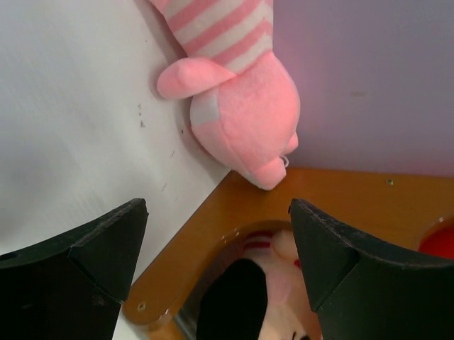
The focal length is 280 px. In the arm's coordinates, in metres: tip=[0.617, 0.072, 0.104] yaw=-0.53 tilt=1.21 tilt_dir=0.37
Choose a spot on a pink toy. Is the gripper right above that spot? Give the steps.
Pink toy: pixel (245, 106)
Spot straight below the gripper: (122, 194)
Error right in the image ≈ 0.062 m
Error up in the image ≈ 0.063 m
Image right, in the arm's axes = (cos(yaw), sin(yaw)) = (cos(-0.53), sin(-0.53)) = (0.863, -0.506)
Image up, in the arm's axes = (-sin(yaw), cos(yaw)) = (0.506, 0.863)
Move = error right × image right + error up × image up = 0.062 × (0.863, -0.506) + 0.063 × (0.506, 0.863) = (0.085, 0.023) m
Goal = tip + move = (0.617, 0.072) + (0.085, 0.023) = (0.702, 0.095) m
Length of the move = √(0.085² + 0.023²) = 0.088 m
Lined up (within 0.02 m)? 0.088 ≥ 0.02, so no
